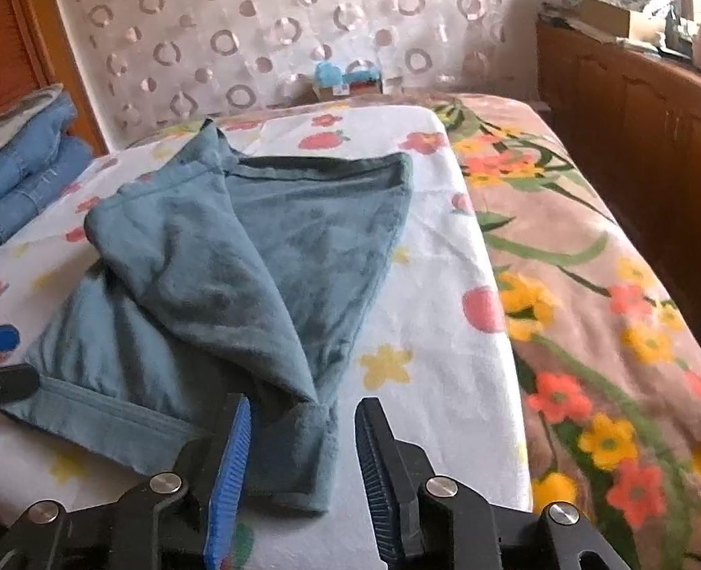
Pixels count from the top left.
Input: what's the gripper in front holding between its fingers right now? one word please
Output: nothing
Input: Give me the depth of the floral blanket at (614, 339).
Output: approx. 18.7 inches
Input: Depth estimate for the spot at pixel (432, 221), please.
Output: approx. 10.3 inches
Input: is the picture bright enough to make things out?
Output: yes, it's lit well enough to see things clearly.
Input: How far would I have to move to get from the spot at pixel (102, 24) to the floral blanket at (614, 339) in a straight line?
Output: approx. 98.8 inches
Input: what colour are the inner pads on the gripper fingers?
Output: the inner pads are blue.
